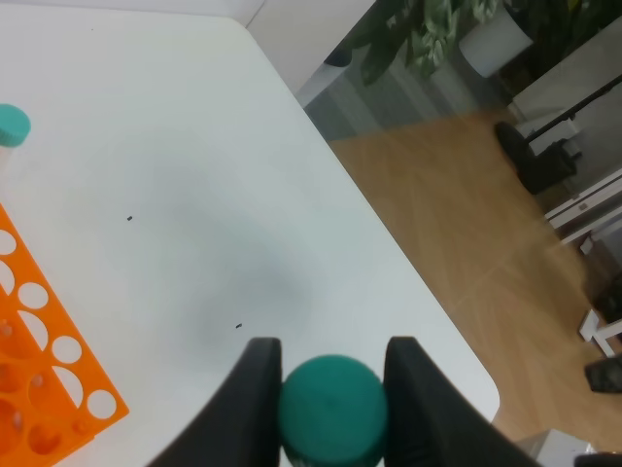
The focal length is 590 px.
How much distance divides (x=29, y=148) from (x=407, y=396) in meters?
0.33

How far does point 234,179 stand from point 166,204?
0.07 metres

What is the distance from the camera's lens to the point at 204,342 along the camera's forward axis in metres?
0.36

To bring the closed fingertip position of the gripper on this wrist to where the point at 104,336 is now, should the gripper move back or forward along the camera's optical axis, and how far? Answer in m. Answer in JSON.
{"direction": "forward", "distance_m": 0.199}

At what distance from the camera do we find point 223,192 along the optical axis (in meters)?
0.44

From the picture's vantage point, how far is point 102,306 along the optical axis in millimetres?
331

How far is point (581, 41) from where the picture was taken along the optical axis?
396.8cm

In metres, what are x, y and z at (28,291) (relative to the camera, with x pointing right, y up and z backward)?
(-0.146, -0.028, -0.301)

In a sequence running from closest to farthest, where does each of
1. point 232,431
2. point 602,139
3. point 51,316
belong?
point 232,431, point 51,316, point 602,139

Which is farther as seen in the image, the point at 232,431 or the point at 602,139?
the point at 602,139

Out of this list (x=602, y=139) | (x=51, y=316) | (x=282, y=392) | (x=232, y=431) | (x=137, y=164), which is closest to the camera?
(x=232, y=431)

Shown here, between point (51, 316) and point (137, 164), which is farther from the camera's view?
point (137, 164)

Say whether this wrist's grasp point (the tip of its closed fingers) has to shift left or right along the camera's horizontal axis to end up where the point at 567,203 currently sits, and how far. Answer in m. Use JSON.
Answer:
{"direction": "right", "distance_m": 1.555}

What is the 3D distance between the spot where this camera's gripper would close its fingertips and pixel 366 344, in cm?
34.3

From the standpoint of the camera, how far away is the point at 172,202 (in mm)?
404

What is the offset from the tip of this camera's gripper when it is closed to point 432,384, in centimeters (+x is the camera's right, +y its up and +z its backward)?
(1.6, 0.5, 2.5)

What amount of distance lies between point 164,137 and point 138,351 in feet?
0.56

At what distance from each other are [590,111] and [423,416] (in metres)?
4.25

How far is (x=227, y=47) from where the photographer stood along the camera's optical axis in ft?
1.82

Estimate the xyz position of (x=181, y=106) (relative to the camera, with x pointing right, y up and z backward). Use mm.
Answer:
(-106, 102, -465)

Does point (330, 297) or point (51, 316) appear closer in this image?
point (51, 316)

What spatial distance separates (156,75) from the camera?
46.6cm

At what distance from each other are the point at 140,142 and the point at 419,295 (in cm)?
28.2

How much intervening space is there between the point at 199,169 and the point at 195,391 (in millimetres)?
172

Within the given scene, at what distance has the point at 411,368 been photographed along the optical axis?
10.3 centimetres

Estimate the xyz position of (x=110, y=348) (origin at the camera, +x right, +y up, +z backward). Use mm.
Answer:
(-112, -61, -321)

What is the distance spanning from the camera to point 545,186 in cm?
368.8
